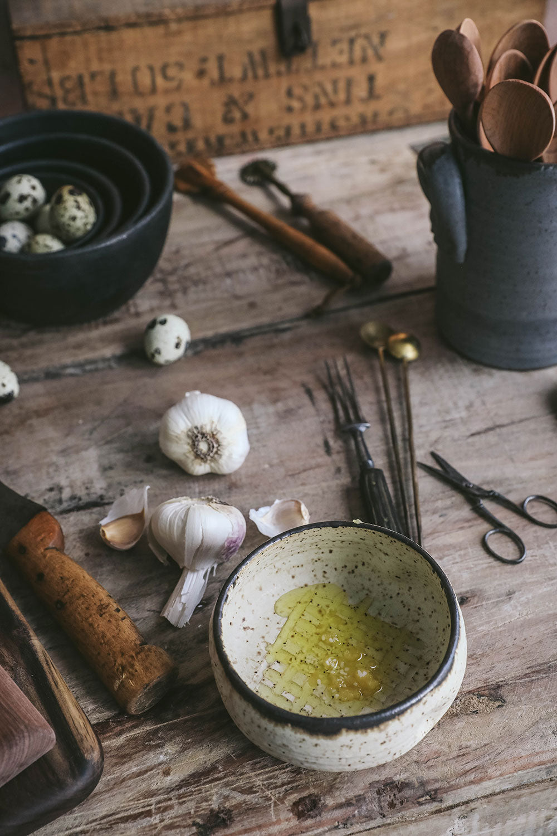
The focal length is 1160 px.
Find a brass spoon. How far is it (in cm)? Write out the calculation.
Location: (378, 343)
Opposite edges: (373, 319), (410, 535)
Size in the image = √((410 − 373)² + (535 − 319)²) = 219 px
True size ≈ 14.6 cm
Distance from the camera = focal length × true size / size in the image = 1160 × 14.6 / 219 = 77.3 cm
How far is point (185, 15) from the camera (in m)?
0.886
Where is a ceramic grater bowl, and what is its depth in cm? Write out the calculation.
Location: (392, 602)
Opposite edges: (212, 657), (463, 627)
Size in the image = √((463 − 212)² + (657 − 627)²) = 253 px
True size ≈ 12.7 cm
Distance from the camera = focal length × true size / size in the image = 1160 × 12.7 / 253 = 58.2 cm
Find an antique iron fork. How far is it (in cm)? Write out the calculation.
Location: (356, 431)
Opposite edges: (331, 362), (398, 533)
Size in the image = √((398 − 331)² + (533 − 362)²) = 184 px
True size ≈ 11.1 cm
Distance from the camera = focal length × true size / size in the image = 1160 × 11.1 / 184 = 70.0 cm
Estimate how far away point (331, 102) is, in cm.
96.2
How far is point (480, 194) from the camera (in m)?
0.685
